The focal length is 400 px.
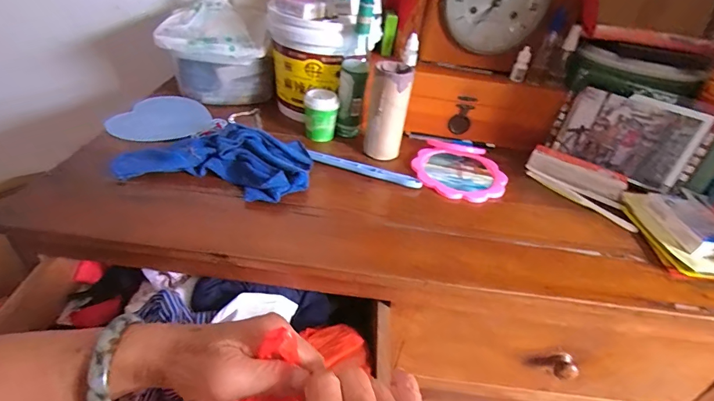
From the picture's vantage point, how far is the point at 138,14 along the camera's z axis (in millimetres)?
799

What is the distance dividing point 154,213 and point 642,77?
0.740m

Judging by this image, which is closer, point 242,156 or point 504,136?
point 242,156

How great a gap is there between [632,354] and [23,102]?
134.2cm

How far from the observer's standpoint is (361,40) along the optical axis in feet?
2.052

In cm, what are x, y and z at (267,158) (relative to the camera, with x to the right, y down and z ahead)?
(-13.0, -6.1, 57.7)

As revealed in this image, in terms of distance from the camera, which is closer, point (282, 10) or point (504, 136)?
point (282, 10)

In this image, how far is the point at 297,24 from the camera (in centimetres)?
62.5

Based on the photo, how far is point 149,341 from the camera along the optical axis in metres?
0.271

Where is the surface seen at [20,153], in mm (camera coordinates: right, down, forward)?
(-941, -131, 1109)

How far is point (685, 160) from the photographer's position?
1.997ft

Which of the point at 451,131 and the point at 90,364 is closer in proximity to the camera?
the point at 90,364

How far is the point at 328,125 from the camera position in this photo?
2.172ft

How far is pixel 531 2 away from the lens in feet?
2.037

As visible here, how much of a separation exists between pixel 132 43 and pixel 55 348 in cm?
74.1

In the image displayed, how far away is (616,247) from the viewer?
0.552 metres

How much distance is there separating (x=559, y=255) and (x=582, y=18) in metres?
0.381

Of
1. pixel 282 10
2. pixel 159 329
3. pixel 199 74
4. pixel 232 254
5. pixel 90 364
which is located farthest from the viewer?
pixel 199 74

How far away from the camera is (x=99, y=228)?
44.8 centimetres

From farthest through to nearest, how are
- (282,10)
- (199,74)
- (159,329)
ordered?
(199,74)
(282,10)
(159,329)

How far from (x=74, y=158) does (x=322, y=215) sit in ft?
1.162

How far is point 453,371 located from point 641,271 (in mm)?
286

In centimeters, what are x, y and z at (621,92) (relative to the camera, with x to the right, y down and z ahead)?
(42.3, -17.4, 63.5)
